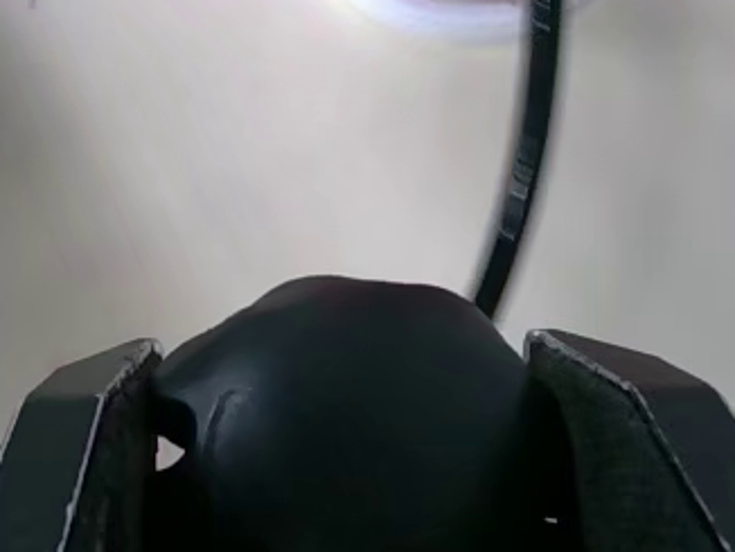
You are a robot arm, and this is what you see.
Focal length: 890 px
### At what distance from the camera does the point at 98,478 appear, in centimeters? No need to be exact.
about 7 centimeters

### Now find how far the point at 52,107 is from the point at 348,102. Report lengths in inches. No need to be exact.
about 4 inches

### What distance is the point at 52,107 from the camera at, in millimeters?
about 287 millimeters

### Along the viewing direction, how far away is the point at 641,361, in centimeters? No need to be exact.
about 8 centimeters

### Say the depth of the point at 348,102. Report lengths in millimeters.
about 299 millimeters

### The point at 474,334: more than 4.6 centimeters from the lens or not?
yes

